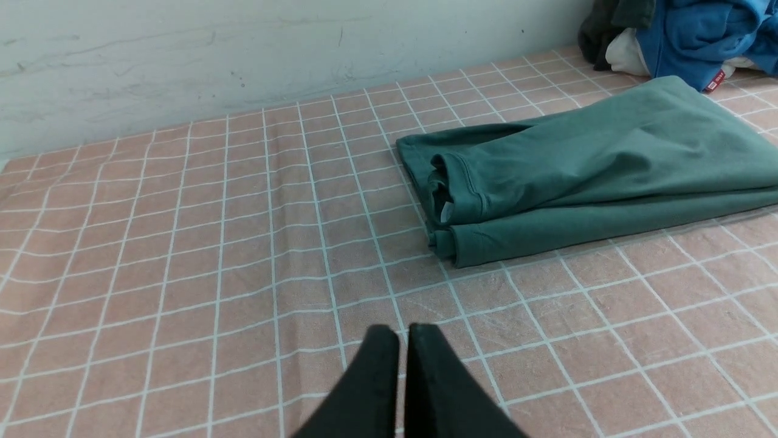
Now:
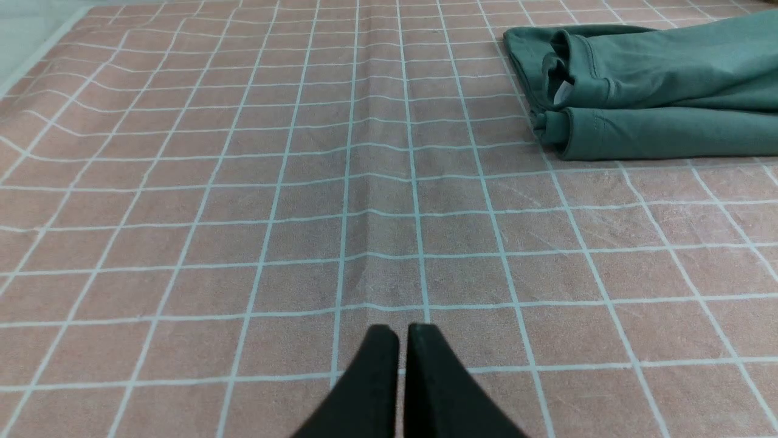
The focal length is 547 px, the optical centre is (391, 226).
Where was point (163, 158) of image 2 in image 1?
[105, 325]
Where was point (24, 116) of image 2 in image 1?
out of view
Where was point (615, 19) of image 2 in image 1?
[490, 110]
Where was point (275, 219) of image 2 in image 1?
[216, 373]
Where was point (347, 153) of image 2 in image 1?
[273, 292]
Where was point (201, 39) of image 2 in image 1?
[121, 184]
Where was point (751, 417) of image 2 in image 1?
out of view
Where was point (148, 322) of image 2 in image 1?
out of view
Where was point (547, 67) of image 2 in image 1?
[431, 189]
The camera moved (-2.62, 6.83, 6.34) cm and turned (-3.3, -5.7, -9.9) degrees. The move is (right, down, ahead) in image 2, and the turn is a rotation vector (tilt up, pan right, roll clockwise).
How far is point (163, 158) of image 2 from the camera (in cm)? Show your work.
Same point in image 1: (105, 325)
Lens distortion: small
With the camera's turn undone = (105, 325) rotated by (3.3, 5.7, 9.9) degrees = (163, 246)
Shift in y = 246 − 158 = 88 px
Pixels from centre = 246 − 226 = 20 px
Depth = (focal length × move down − pixels from centre × move ahead) ÷ shift = (547 × 6.83 − 20 × 6.34) ÷ 88 = (3736.01 − 126.8) ÷ 88 = 3609.21 ÷ 88 = 41.0 cm
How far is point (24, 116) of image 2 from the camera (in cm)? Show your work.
Same point in image 1: out of view, so can't triangulate
Estimated depth ≈ 43.8 cm
